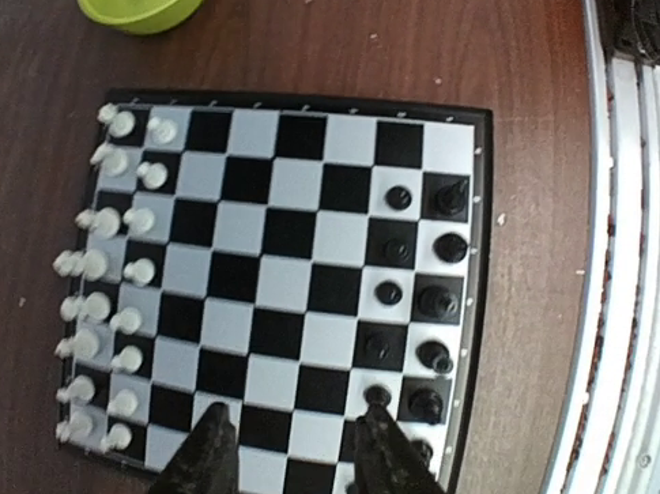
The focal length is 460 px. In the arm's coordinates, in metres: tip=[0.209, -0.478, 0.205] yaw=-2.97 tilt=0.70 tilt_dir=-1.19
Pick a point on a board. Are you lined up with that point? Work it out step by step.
Board: pixel (301, 285)
Where the gripper would land, going straight down: (344, 347)
Gap right in the picture ≈ -0.026 m
Gap up in the picture ≈ 0.038 m
Picture right, in the arm's axes = (cos(yaw), sin(yaw)) = (cos(-2.97), sin(-2.97)) = (-0.985, -0.171)
Picture up, in the arm's axes = (-sin(yaw), cos(yaw)) = (0.171, -0.985)
Move = gap right * picture right + gap up * picture up = -0.026 * (-0.985, -0.171) + 0.038 * (0.171, -0.985) = (0.032, -0.033) m
Target = tip + move = (0.209, -0.478) + (0.032, -0.033) = (0.241, -0.511) m
Distance to move = sqrt(0.032^2 + (-0.033)^2) = 0.046 m
Lined up (within 0.02 m)? 0.046 >= 0.02, so no
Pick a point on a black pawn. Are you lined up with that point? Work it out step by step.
Black pawn: pixel (398, 196)
Where the gripper would land, going straight down: (344, 347)
Gap right in the picture ≈ 0.034 m
Gap up in the picture ≈ 0.092 m
Picture right, in the arm's axes = (cos(yaw), sin(yaw)) = (cos(-2.97), sin(-2.97)) = (-0.985, -0.171)
Picture up, in the arm's axes = (-sin(yaw), cos(yaw)) = (0.171, -0.985)
Move = gap right * picture right + gap up * picture up = 0.034 * (-0.985, -0.171) + 0.092 * (0.171, -0.985) = (-0.018, -0.096) m
Target = tip + move = (0.209, -0.478) + (-0.018, -0.096) = (0.191, -0.574) m
Distance to move = sqrt((-0.018)^2 + (-0.096)^2) = 0.098 m
Lined up (within 0.02 m)? 0.098 >= 0.02, so no
